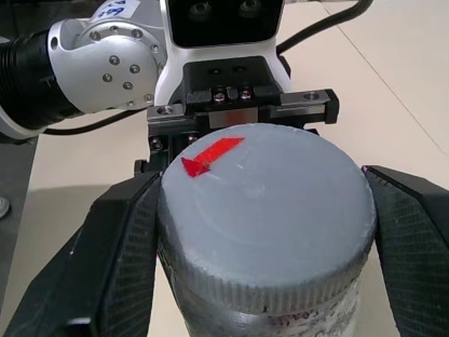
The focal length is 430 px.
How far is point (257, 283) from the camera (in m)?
0.078
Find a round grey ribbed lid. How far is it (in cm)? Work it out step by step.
Position in the image: (267, 232)
Opposite edges: (160, 219), (375, 219)
Apparent span = 375 − 160 = 215 px
Actual span ≈ 4.5 cm
Distance = focal length × actual span ÷ apparent span = 430 × 4.5 ÷ 215 = 9.0 cm
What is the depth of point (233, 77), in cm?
18.0
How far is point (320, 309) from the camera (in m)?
0.084
